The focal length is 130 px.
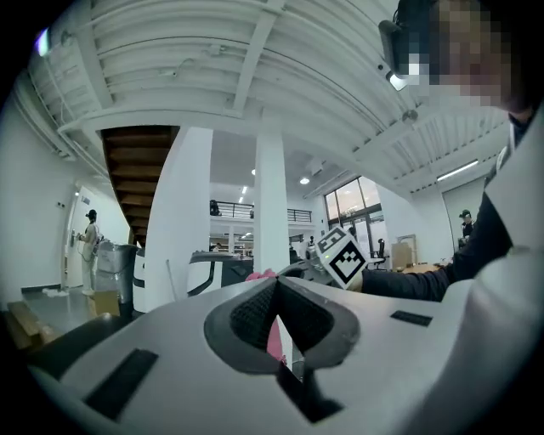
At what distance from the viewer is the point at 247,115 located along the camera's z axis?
121.0 cm

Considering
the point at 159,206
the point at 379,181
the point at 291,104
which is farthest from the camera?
the point at 379,181

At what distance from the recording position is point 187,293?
103.3 cm

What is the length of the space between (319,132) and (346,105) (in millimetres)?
507

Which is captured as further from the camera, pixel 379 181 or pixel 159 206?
pixel 379 181

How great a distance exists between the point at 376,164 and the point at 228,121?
9.287 feet

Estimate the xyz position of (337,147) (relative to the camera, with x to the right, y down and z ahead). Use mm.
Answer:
(937, -1038, 1714)

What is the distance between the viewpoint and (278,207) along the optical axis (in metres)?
1.013

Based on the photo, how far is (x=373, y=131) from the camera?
144.5cm

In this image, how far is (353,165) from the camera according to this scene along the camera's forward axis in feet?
6.391

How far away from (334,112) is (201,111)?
5.096 ft

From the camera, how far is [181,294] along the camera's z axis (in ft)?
3.678

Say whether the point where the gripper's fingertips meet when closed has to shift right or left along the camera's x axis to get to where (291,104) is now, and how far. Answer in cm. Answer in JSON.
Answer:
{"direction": "right", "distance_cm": 17.8}

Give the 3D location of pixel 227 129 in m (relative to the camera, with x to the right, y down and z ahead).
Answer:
(-0.551, -0.989, 1.266)

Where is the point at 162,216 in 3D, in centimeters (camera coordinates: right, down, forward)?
(-97.7, 0.7, 90.7)

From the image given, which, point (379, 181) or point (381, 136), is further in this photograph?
point (379, 181)

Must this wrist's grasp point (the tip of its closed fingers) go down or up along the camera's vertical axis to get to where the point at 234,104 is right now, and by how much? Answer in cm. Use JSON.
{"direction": "up", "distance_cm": 120.3}

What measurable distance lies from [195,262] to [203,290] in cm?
28.4

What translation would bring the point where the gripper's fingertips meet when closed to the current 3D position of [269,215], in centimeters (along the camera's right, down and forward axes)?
(-4.9, -5.4, 85.9)

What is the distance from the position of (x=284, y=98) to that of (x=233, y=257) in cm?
183.5

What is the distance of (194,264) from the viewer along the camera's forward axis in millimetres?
1110

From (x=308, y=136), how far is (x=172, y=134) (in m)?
1.778

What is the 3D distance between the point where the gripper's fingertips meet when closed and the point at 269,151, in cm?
122.4

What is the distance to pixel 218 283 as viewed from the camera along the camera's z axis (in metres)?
1.102

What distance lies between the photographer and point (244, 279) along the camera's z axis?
1183 mm

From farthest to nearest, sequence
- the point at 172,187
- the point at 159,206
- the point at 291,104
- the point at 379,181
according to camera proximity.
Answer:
the point at 379,181, the point at 291,104, the point at 172,187, the point at 159,206

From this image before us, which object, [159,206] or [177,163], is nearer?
[159,206]
